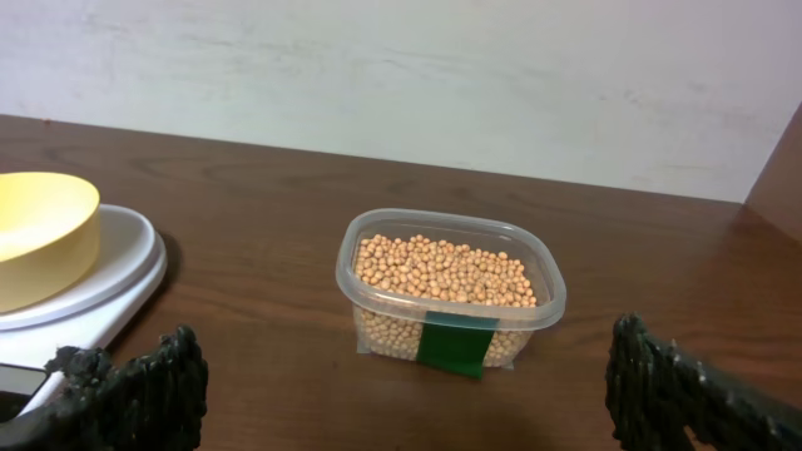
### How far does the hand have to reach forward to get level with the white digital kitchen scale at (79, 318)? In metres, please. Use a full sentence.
For the fingertips to be even with the white digital kitchen scale at (79, 318), the arm must advance 0.141 m.

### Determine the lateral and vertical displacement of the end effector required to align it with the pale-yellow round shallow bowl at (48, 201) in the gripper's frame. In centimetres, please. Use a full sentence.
To line the gripper up with the pale-yellow round shallow bowl at (48, 201) in its own frame, it should move 26.2 cm to the left and 3.8 cm down.

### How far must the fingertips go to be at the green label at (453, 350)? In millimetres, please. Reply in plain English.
Straight-line range from the fingertips to the green label at (453, 350): 196 mm.

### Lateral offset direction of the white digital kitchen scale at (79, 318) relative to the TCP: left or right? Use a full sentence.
Relative to the gripper, the white digital kitchen scale at (79, 318) is on the left.

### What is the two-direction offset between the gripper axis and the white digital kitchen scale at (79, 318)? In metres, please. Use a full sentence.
The sideways and vertical offset from the gripper's axis to the white digital kitchen scale at (79, 318) is 0.209 m to the left and 0.095 m down.

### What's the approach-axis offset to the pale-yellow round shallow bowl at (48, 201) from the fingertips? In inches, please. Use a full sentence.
In the gripper's forward direction, the gap from the tips to the pale-yellow round shallow bowl at (48, 201) measures 8.1 in.

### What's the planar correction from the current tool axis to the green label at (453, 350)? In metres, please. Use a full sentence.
To center the green label at (453, 350) on the tool axis, the gripper moves 0.037 m to the right and 0.124 m down.

